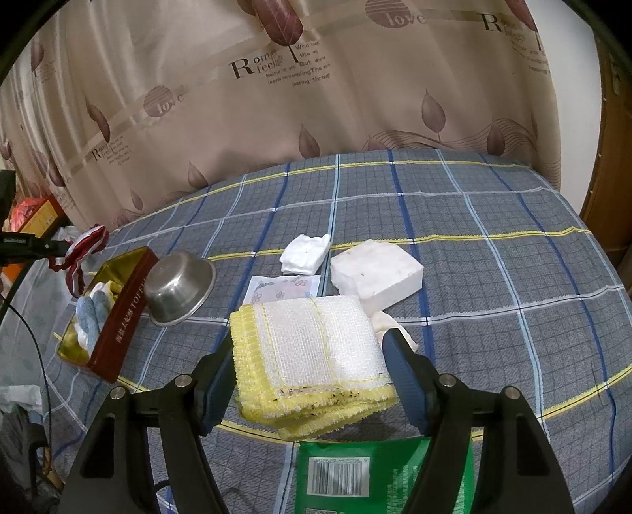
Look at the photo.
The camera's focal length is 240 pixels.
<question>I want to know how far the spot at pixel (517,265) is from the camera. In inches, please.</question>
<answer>I'd say 8.1 in.</answer>
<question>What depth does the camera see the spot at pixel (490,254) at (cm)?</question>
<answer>About 22.9 cm.</answer>
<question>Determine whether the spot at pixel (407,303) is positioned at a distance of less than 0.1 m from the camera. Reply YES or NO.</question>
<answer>NO</answer>
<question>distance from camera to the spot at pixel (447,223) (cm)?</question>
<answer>The depth is 28.1 cm.</answer>
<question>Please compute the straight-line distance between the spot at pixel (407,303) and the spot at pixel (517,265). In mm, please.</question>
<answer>My estimate is 147 mm.</answer>
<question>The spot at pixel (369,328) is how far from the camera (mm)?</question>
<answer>Depth: 117 mm.</answer>
